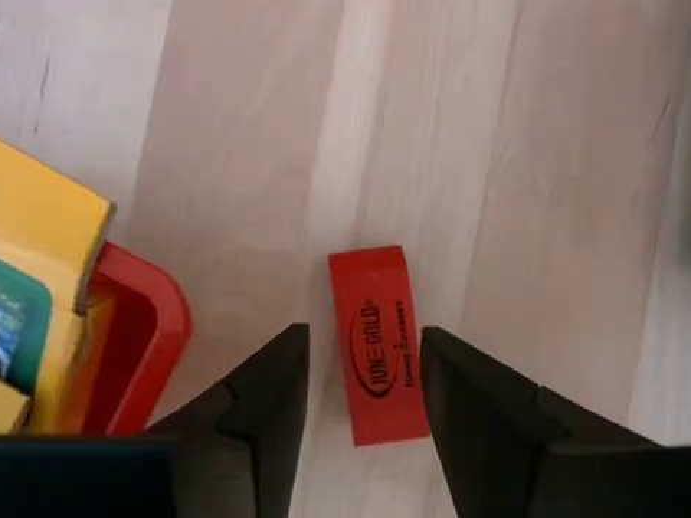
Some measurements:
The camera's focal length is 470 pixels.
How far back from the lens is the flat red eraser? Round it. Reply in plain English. It's 0.12 m away.
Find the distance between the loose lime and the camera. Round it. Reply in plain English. This image doesn't seem to have a loose lime in it.
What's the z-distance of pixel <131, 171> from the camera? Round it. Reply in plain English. Pixel <131, 171> sits about 0.13 m away.
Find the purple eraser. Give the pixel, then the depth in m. I'd need a view that shows the purple eraser, and this one doesn't.
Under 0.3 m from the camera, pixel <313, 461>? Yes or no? yes
